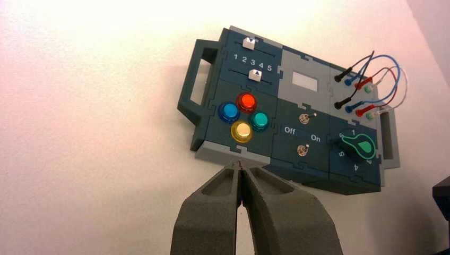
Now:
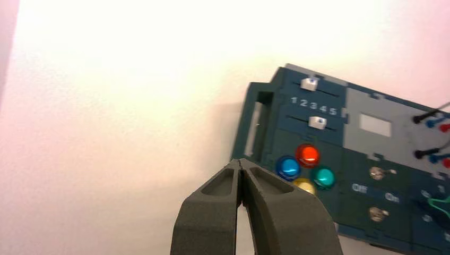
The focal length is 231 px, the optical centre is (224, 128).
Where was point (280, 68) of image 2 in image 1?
[224, 29]
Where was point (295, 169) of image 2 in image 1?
[235, 112]
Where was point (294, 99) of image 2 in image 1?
[236, 55]
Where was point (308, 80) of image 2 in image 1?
[248, 39]
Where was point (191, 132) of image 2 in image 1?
[142, 89]
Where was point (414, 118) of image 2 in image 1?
[335, 77]
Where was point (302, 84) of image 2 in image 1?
[244, 43]
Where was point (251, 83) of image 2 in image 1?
[197, 40]
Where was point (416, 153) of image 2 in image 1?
[336, 104]
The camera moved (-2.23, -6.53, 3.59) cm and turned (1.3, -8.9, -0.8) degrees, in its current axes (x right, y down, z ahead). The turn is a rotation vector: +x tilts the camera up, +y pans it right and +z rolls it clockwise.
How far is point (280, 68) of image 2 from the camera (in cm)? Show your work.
Match in image 1: (224, 29)
Lens distortion: small
With the camera's turn undone = (224, 29) rotated by (-1.3, 8.9, 0.8) degrees = (261, 34)
Disparity in y = 34 − 68 = -34 px
Pixels from centre = 34 − 128 = -94 px
Depth = (focal length × move down − pixels from centre × move ahead) / disparity = (231 × (-6.53) − (-94) × 3.59) / (-34) = (-1508.43 − (-337.46)) / (-34) = -1170.97 / (-34) = 34.4 cm
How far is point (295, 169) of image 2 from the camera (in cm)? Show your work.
Match in image 1: (235, 112)
Lens distortion: small
With the camera's turn undone = (235, 112) rotated by (-1.3, 8.9, 0.8) degrees = (272, 117)
Disparity in y = 117 − 169 = -52 px
Pixels from centre = 117 − 128 = -11 px
Depth = (focal length × move down − pixels from centre × move ahead) / disparity = (231 × (-6.53) − (-11) × 3.59) / (-52) = (-1508.43 − (-39.49)) / (-52) = -1468.94 / (-52) = 28.2 cm
